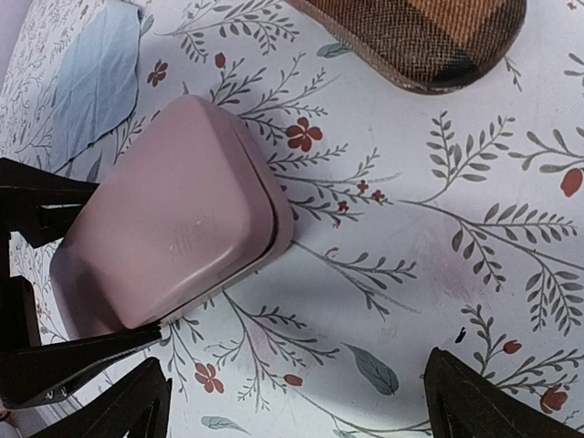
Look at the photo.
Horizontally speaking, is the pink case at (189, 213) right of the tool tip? Nope
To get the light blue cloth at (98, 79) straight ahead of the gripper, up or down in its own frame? Up
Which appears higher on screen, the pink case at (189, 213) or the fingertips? The pink case at (189, 213)
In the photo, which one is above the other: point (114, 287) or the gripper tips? Point (114, 287)
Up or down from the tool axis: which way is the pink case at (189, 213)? Up
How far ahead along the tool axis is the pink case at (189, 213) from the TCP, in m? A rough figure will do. 0.03 m
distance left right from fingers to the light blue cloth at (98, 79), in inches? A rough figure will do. 6 in left
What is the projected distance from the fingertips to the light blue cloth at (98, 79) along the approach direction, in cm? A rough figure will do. 15 cm
